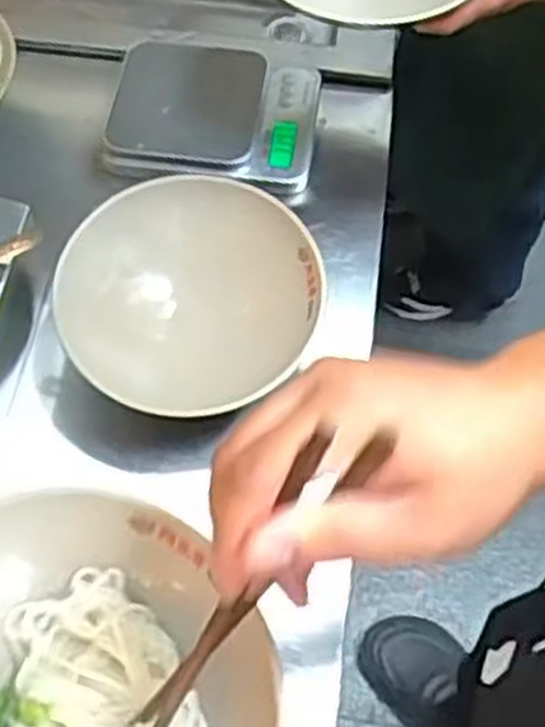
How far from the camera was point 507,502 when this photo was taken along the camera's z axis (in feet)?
1.23

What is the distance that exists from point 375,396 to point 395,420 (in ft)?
0.04

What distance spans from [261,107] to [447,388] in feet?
1.91

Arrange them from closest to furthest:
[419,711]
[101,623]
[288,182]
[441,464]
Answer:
1. [441,464]
2. [101,623]
3. [288,182]
4. [419,711]

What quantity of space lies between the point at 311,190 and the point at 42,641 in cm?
50.7

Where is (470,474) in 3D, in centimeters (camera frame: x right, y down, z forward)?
(7.1, 3.9, 36.6)

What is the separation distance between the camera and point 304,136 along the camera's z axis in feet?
3.03

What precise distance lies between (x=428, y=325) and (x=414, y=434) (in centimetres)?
143.5

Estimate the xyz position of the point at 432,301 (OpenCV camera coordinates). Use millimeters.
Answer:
(286, -115, 1772)

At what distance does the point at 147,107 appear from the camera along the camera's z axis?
0.86 m

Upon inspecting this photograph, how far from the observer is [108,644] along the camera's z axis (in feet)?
1.61

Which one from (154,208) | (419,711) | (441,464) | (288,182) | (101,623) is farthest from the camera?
(419,711)

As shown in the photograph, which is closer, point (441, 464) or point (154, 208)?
point (441, 464)

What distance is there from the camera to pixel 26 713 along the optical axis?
48.8cm

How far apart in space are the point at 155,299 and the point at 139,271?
0.04 metres

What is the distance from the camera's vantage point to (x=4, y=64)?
0.86m

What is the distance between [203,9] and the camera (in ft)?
3.30

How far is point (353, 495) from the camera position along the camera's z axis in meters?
0.35

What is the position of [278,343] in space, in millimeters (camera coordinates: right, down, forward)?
(4, -17, 756)

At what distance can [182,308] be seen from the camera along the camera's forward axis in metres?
0.77

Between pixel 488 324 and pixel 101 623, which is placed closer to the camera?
pixel 101 623

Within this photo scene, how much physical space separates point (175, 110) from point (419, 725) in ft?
3.24
